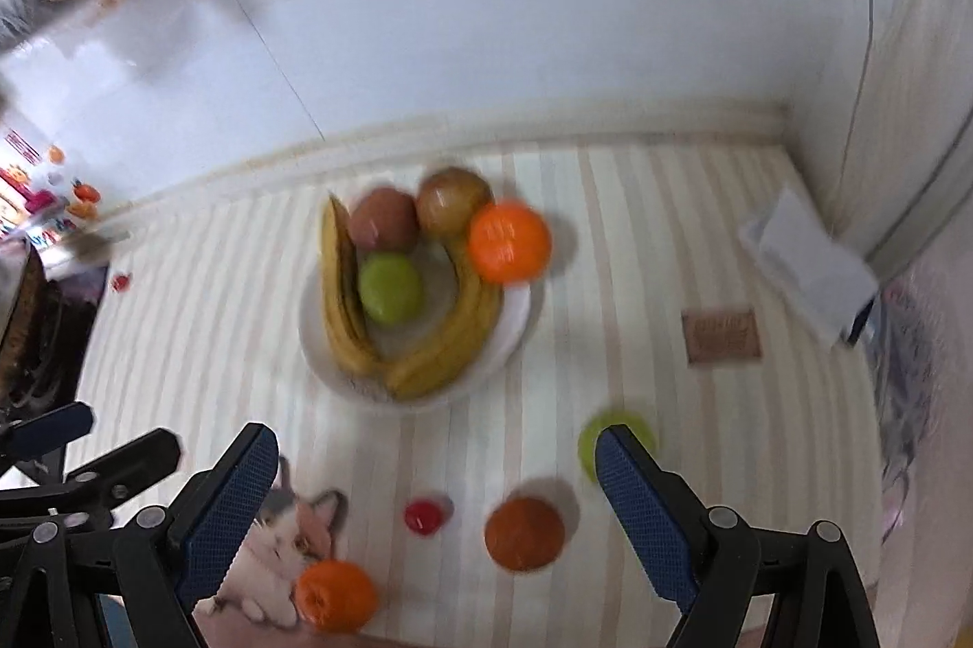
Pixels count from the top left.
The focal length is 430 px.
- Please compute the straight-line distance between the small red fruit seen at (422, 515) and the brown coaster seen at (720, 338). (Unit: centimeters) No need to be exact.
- 29 cm
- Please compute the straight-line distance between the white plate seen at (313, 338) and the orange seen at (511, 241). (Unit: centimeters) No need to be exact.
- 20 cm
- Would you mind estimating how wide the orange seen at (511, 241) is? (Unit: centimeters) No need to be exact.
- 7 cm
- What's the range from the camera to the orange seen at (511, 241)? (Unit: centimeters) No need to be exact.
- 31 cm
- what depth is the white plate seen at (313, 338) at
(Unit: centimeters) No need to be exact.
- 38 cm
